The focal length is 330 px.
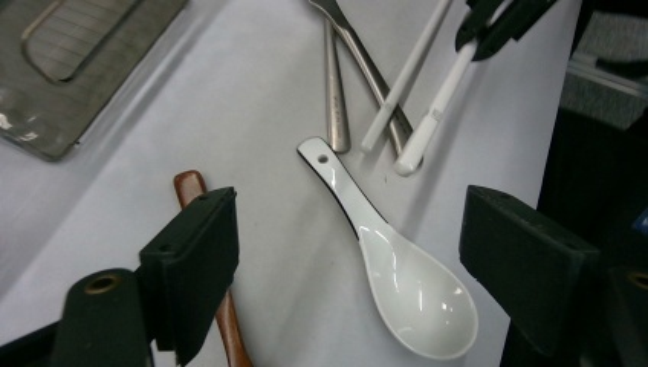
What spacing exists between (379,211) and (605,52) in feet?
4.27

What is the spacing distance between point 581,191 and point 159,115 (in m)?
0.29

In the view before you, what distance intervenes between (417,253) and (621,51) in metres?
1.35

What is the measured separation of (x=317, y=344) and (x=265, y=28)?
0.21 meters

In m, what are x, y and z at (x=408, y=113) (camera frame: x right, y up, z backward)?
(0.055, 0.045, -0.214)

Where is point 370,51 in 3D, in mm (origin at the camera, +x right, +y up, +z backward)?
(33, 93, -231)

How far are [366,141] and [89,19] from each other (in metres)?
0.16

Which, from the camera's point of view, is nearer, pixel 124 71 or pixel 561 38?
pixel 124 71

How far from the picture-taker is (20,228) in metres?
0.18

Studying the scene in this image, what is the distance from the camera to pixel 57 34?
0.16m

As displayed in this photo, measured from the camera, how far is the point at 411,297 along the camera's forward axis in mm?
161

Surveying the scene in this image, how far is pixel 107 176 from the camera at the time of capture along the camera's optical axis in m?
0.19

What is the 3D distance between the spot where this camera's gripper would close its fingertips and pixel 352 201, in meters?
0.06

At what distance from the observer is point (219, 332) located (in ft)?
0.54

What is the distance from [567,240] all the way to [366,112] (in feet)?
0.52

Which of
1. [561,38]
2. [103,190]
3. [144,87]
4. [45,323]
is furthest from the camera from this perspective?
[561,38]

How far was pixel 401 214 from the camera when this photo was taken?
0.19 m

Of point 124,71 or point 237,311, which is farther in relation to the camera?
point 124,71

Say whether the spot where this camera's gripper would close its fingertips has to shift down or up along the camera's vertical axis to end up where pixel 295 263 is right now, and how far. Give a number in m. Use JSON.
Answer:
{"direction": "down", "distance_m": 0.035}

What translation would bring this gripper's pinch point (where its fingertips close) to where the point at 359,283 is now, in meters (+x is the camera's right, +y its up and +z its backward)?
(0.009, -0.045, -0.061)

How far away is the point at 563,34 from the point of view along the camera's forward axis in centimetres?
24.6

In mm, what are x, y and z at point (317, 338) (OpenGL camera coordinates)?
(-3, -77, -164)

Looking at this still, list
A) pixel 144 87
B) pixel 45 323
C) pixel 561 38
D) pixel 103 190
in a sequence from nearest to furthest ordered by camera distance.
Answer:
pixel 45 323, pixel 103 190, pixel 144 87, pixel 561 38

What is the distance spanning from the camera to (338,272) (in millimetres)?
176

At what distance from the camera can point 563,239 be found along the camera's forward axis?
69mm

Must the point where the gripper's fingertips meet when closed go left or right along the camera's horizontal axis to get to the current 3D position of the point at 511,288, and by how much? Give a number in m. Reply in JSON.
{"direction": "right", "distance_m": 0.036}

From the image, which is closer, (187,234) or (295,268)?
(187,234)
